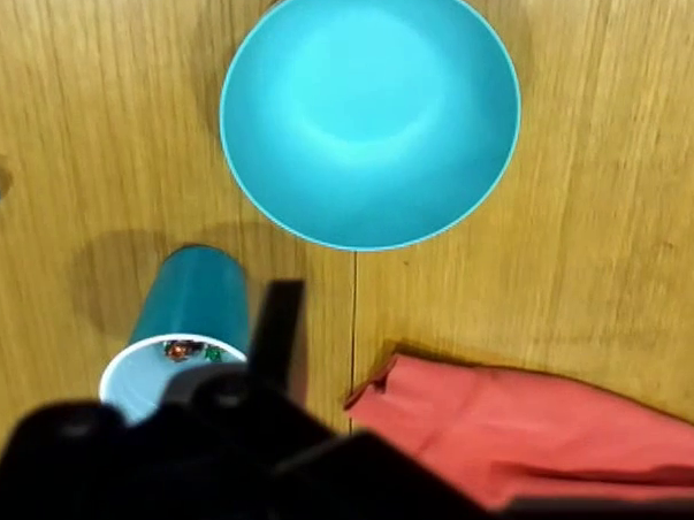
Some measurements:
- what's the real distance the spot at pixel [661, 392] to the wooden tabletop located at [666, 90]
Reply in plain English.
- approx 291mm
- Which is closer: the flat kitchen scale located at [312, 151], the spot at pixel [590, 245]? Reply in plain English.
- No flat kitchen scale in view, so I can't say.
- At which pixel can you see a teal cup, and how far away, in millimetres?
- [189, 301], 555mm
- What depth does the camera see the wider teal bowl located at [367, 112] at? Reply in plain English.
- Estimated at 553mm.
